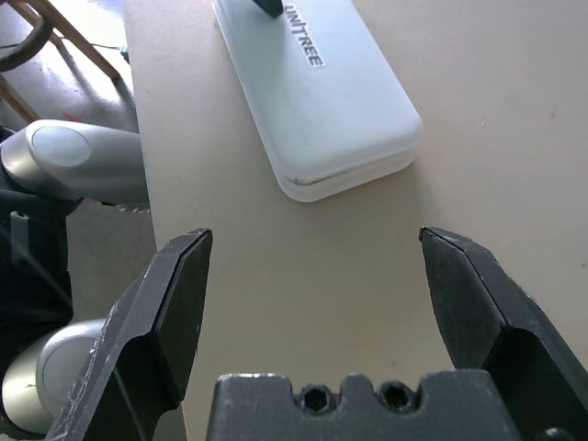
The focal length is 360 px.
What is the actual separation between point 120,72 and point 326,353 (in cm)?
128.8

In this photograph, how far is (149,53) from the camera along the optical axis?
27.5 cm

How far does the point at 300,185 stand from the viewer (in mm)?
205

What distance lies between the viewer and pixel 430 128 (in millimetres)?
227

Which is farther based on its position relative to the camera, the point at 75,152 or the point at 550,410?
the point at 75,152

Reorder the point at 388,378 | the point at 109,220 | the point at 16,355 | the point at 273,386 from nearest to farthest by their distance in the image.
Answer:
the point at 273,386, the point at 388,378, the point at 16,355, the point at 109,220

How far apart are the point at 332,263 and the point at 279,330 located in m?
0.046

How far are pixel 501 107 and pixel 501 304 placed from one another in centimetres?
19.4

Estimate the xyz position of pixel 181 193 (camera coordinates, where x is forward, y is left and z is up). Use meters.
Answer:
(0.228, 0.067, 0.018)

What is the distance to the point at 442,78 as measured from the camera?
0.782 ft

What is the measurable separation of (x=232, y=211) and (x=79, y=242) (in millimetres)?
998

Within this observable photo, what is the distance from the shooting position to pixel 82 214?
1070mm

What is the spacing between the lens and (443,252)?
0.105 m

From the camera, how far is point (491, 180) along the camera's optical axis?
210 mm

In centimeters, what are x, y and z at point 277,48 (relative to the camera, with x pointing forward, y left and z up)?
(22.7, 0.6, 11.0)

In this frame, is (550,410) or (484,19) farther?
(484,19)

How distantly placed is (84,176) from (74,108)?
942mm

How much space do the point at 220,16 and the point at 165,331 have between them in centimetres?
24.2

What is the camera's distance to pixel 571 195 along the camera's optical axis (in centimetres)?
20.1

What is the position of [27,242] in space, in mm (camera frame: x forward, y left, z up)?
(322, 234, -18)

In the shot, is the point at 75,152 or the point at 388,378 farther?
the point at 75,152

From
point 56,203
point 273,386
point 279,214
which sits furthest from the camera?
point 56,203

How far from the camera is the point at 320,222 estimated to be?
211mm
